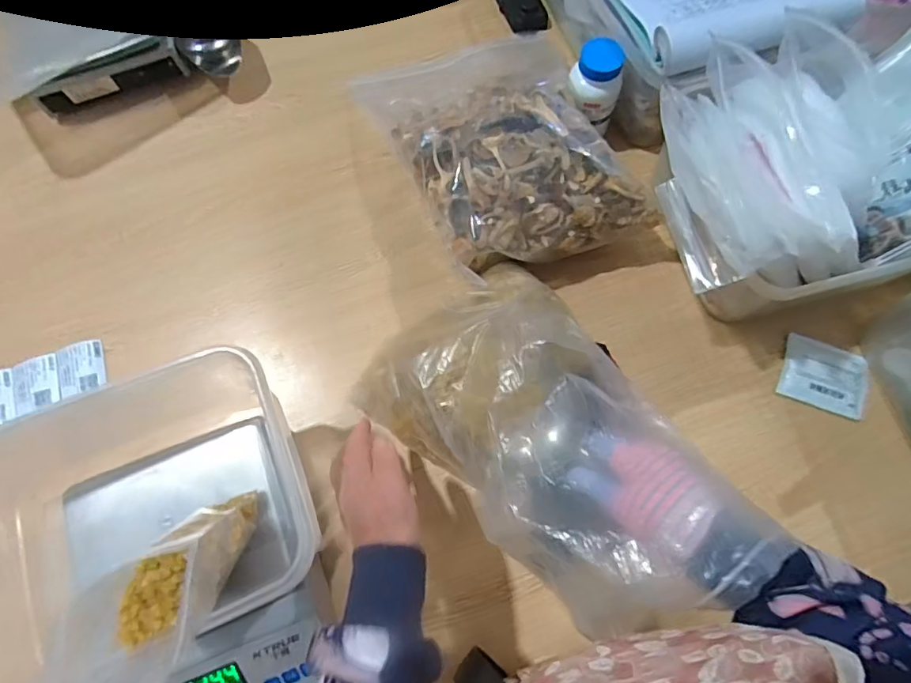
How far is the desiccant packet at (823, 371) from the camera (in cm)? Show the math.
Edges: (783, 363), (869, 391)
Real size ≈ 9.6 cm
Size in pixels = sqrt((869 - 783)^2 + (391 - 363)^2) = 90 px
Focal length ≈ 510 px
Distance from the camera = focal length * real size / size in pixels = 510 * 9.6 / 90 = 54.4 cm
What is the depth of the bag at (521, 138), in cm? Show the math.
Edges: (350, 85), (654, 216)
Real size ≈ 38.6 cm
Size in pixels = sqrt((654 - 350)^2 + (216 - 85)^2) = 331 px
Distance from the camera = focal length * real size / size in pixels = 510 * 38.6 / 331 = 59.5 cm
